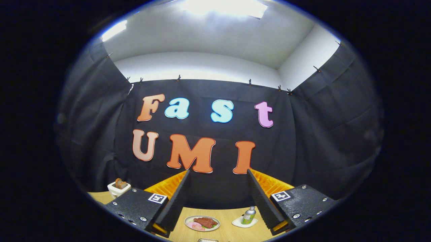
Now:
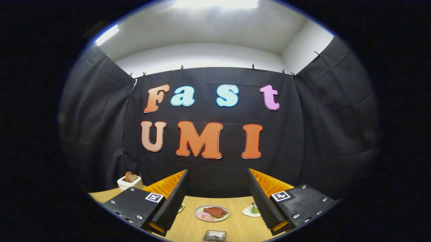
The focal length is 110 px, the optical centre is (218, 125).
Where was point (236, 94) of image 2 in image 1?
[231, 110]
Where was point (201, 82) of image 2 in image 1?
[196, 95]
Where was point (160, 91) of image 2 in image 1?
[155, 101]
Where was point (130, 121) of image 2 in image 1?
[123, 127]
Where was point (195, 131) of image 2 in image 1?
[187, 145]
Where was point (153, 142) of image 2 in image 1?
[144, 152]
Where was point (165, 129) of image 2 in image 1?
[157, 140]
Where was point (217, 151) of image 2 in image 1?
[208, 165]
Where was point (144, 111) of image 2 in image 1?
[138, 119]
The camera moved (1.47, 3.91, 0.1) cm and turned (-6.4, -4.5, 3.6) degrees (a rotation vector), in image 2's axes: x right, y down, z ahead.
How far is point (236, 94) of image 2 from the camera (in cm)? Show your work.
Match in image 1: (231, 110)
Lens distortion: too large to triangulate
Estimated depth ≈ 85.6 cm
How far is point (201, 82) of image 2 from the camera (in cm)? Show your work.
Match in image 1: (196, 95)
Lens distortion: too large to triangulate
Estimated depth ≈ 91.3 cm
